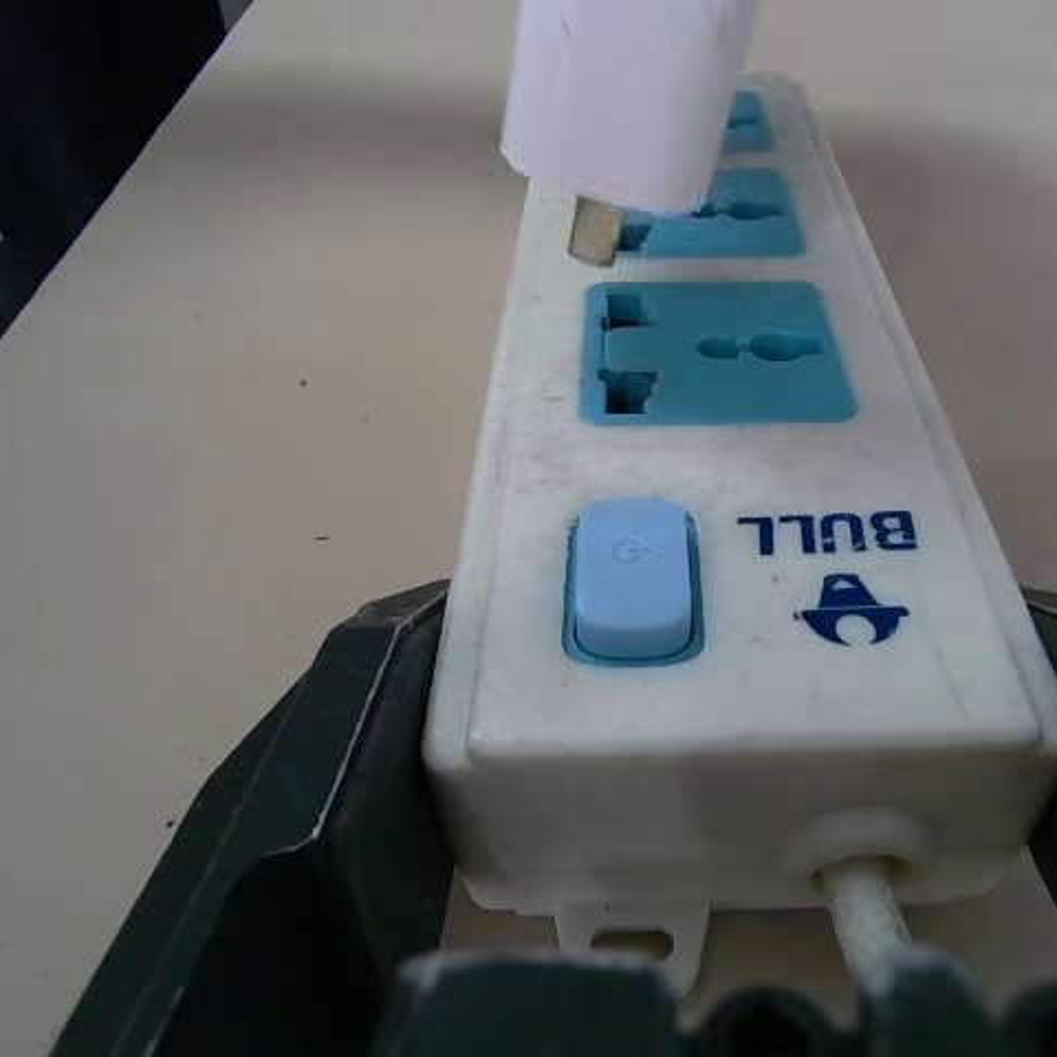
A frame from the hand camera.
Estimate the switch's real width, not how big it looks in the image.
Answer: About 0.010 m, judging by the image.
